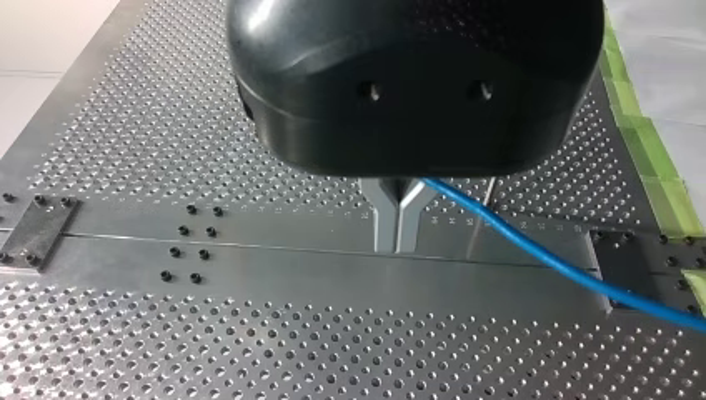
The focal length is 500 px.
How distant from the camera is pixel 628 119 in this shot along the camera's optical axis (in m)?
0.70

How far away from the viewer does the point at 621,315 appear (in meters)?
0.50

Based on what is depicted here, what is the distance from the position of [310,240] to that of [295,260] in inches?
1.20

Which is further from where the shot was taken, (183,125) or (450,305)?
(183,125)

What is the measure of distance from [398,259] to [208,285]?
0.20 m

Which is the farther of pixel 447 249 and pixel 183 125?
pixel 183 125

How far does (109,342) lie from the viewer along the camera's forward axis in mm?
470

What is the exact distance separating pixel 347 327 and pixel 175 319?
16.5cm

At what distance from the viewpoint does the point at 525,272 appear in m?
0.53

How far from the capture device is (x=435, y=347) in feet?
1.56

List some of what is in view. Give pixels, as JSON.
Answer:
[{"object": "thin blue cable", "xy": [531, 250]}]

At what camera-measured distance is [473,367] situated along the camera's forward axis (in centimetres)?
46.2

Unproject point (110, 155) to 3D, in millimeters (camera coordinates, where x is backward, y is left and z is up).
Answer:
(-630, 308, 74)

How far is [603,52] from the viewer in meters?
0.81

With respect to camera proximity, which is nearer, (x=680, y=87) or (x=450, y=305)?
(x=450, y=305)

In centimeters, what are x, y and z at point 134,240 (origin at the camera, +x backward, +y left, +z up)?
(-54.6, 24.2, -2.7)

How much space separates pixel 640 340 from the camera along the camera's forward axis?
48.3 centimetres

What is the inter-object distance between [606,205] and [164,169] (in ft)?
1.74
